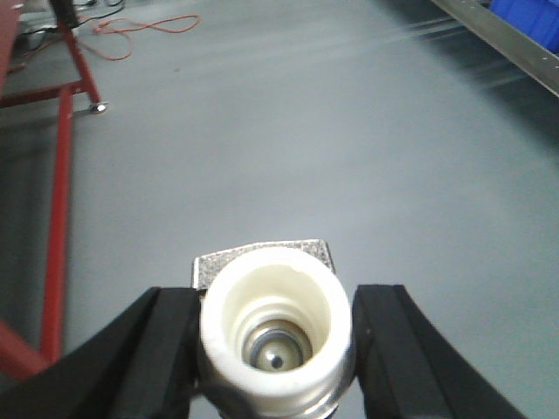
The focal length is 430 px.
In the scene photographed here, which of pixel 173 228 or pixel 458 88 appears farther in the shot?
pixel 458 88

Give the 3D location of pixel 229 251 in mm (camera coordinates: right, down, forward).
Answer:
(-23, 36, 255)

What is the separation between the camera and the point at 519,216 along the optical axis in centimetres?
146.5

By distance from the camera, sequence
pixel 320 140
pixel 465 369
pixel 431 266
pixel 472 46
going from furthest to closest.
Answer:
pixel 472 46 > pixel 320 140 > pixel 431 266 > pixel 465 369

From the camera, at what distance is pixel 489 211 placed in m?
1.479

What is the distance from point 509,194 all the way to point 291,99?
3.016ft

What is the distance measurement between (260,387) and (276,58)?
6.787ft

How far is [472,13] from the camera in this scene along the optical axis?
173.1 centimetres

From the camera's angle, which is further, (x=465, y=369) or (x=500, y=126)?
(x=500, y=126)

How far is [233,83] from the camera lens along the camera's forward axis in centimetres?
194.6

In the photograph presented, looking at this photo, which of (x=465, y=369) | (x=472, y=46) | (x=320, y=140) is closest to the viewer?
(x=465, y=369)

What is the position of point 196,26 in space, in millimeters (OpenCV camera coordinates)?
(-374, -852, 2258)

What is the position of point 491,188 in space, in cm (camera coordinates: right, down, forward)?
(78.9, -0.4, 154.5)

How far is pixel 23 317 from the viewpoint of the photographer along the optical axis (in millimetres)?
1232

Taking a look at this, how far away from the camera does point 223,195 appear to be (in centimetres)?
151.9

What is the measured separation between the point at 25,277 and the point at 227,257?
129.2cm

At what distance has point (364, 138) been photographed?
5.618 feet

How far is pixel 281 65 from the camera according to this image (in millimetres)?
2035

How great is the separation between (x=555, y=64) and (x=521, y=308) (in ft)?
2.684

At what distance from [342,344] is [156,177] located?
59.77 inches

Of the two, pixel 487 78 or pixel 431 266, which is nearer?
pixel 431 266

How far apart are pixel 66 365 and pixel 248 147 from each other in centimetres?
159.2

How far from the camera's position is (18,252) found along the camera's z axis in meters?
1.364
